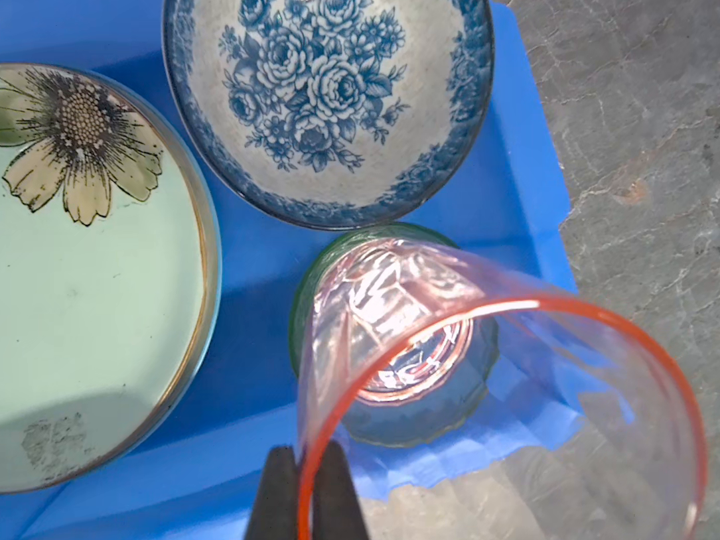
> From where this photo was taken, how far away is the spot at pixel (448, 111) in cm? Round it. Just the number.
18
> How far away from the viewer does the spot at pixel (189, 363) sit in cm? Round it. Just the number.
22
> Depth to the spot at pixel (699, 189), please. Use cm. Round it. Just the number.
31
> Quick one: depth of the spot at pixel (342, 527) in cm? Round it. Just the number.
7
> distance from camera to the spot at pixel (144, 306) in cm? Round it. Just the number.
22
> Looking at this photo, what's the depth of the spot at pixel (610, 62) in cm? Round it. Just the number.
30
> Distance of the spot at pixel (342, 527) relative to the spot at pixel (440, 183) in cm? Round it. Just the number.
12
